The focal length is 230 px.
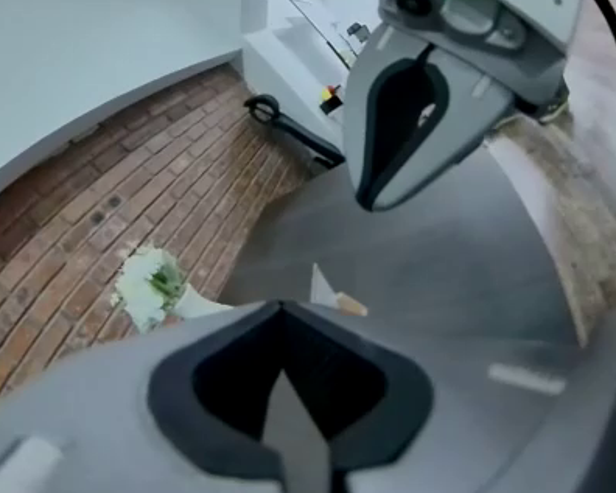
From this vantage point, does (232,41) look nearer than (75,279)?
No

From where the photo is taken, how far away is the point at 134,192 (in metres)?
0.591

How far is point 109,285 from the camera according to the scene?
0.506 meters

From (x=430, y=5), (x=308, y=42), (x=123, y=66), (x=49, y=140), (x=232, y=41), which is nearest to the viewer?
(x=430, y=5)

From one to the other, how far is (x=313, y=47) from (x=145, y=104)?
2.212 metres

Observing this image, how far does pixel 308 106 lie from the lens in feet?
3.924

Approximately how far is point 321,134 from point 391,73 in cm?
132.8

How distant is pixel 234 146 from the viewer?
954mm

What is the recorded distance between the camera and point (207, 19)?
80.8cm

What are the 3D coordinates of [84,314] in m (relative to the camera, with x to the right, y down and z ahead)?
(-0.542, 0.211, 0.444)

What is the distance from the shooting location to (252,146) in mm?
1048

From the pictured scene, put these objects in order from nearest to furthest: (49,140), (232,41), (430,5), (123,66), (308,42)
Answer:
(430,5), (49,140), (123,66), (232,41), (308,42)

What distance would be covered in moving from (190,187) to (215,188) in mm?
108

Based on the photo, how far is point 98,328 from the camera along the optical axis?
46.6 cm

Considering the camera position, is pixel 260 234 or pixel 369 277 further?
pixel 260 234

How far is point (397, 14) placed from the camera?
0.092m

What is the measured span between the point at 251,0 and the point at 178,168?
1.082 metres

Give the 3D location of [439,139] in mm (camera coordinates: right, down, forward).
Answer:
(72, -52, 110)

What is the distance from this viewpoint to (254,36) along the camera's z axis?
38.65 inches

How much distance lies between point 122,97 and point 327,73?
7.644 ft

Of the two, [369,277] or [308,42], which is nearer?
[369,277]

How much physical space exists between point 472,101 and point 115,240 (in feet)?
2.497

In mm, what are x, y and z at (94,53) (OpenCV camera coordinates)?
(-660, -571, 377)
